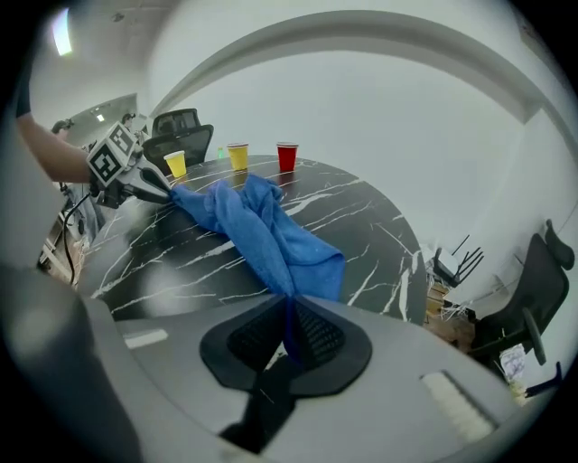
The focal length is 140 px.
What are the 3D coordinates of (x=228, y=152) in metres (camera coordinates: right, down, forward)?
(-0.204, -0.244, 0.382)

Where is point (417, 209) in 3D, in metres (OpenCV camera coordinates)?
(0.740, -0.112, 0.631)

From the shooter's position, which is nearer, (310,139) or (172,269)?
(172,269)

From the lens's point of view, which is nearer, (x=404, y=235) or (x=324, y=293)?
(x=324, y=293)

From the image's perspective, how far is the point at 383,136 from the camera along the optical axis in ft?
1.787

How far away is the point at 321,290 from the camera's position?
0.136 m

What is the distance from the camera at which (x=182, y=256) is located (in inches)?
6.20

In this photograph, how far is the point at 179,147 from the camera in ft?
2.238

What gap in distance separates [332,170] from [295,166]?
13.5 cm

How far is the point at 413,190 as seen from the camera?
59.9 cm

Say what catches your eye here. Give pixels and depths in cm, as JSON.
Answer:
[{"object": "towel", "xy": [258, 226], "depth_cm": 15.4}]

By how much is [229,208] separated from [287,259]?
0.316ft

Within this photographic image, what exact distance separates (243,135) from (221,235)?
1168mm

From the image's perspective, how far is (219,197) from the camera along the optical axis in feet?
0.565

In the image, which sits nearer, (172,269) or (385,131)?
(172,269)

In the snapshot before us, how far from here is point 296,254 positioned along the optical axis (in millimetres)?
151

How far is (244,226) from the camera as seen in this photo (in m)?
0.153

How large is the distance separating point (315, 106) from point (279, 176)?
62.7cm
